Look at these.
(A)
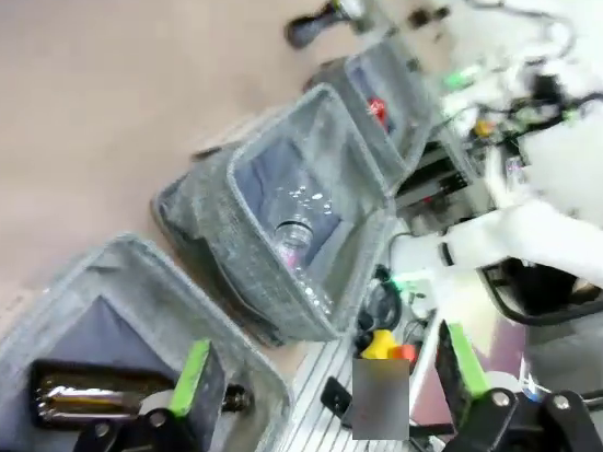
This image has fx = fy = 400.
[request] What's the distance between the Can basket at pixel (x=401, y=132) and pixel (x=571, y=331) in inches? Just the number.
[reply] 108.5
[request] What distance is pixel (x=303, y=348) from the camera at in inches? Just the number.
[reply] 18.8
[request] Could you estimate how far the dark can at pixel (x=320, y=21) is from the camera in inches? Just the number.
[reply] 24.5
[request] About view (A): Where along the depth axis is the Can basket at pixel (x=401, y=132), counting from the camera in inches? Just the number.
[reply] 33.6
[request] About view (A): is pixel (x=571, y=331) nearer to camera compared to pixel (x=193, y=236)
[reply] no
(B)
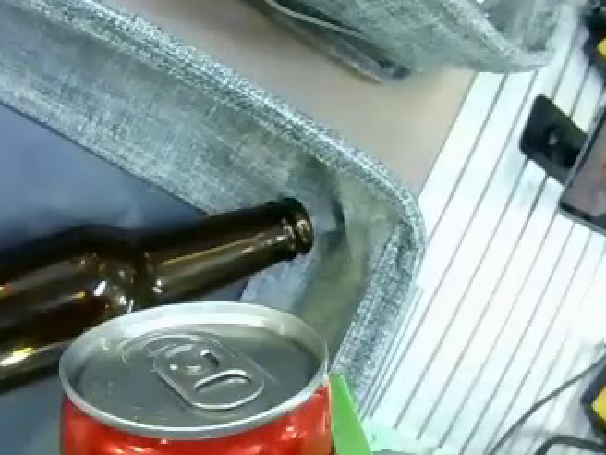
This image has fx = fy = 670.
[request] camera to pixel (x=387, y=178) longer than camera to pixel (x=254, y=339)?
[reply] yes
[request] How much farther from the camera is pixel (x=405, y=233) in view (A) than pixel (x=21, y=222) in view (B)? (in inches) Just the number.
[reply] 29.4
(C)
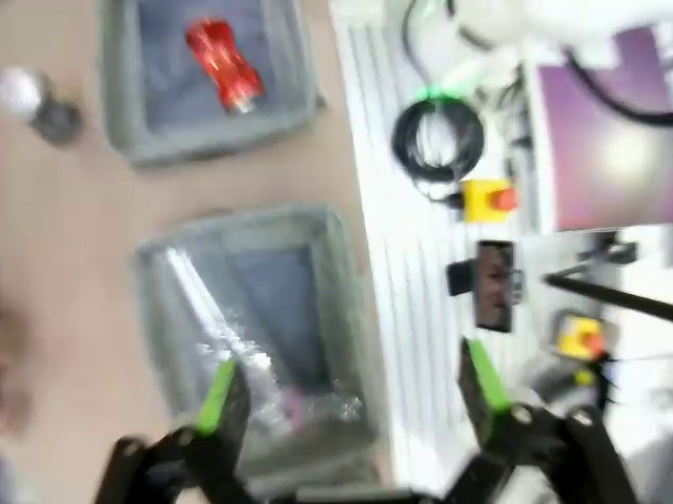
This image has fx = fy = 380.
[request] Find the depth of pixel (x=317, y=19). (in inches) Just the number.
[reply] 16.9
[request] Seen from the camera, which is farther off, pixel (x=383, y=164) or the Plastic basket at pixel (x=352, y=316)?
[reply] pixel (x=383, y=164)
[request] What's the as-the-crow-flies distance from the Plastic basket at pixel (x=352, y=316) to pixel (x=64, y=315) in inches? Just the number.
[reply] 14.5
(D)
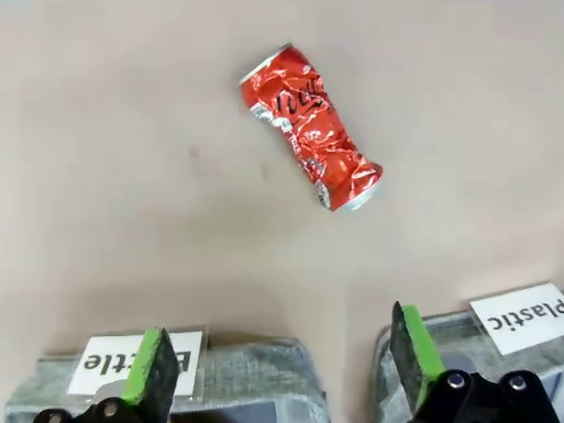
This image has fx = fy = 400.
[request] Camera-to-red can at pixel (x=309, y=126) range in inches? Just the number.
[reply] 10.9
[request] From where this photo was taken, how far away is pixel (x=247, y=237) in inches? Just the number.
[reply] 12.8
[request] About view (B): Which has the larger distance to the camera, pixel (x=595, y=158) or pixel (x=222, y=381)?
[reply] pixel (x=595, y=158)
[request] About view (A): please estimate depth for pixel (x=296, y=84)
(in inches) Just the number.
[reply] 25.4
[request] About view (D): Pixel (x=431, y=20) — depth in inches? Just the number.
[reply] 11.9
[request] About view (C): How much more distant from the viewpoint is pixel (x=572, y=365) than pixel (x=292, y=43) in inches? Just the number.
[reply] 11.5
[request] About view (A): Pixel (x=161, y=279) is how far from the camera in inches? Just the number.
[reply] 12.0
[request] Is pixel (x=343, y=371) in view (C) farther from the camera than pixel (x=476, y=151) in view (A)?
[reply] no
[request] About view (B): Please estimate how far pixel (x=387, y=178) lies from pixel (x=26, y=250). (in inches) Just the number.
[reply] 5.3
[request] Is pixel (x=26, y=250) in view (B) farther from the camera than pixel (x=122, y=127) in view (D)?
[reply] no
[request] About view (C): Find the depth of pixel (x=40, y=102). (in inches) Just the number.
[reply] 10.8
